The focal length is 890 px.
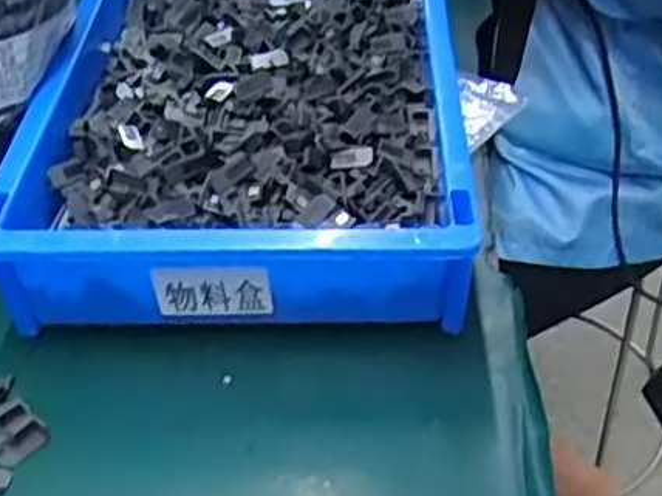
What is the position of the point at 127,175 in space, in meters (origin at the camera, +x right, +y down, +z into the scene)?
(-0.098, -0.035, 0.434)

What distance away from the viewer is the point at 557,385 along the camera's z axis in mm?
1265

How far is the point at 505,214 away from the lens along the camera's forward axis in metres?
0.806

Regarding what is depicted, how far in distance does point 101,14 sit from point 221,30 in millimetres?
77

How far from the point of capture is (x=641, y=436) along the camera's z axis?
49.64 inches

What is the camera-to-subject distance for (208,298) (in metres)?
0.393

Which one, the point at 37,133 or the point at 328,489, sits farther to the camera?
the point at 37,133

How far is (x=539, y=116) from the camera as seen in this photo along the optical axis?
2.567ft

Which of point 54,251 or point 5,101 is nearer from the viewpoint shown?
point 54,251

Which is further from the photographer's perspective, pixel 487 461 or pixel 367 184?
pixel 367 184

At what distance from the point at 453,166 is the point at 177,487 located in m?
0.180

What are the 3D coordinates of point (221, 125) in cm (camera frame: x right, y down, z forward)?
(-5.5, -6.2, 45.6)

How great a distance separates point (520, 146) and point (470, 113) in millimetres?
290

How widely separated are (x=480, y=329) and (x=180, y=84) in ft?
0.704

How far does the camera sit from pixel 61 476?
0.363m

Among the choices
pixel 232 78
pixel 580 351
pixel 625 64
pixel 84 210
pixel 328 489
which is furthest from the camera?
pixel 580 351

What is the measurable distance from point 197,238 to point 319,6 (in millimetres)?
240

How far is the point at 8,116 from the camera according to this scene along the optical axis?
42.8cm

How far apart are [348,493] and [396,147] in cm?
17.7

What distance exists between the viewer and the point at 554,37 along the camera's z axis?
739 millimetres

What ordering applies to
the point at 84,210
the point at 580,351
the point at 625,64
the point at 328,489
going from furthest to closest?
the point at 580,351
the point at 625,64
the point at 84,210
the point at 328,489

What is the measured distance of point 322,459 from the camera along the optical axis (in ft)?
1.179

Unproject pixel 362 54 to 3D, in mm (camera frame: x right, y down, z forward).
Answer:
(18, -110, 509)
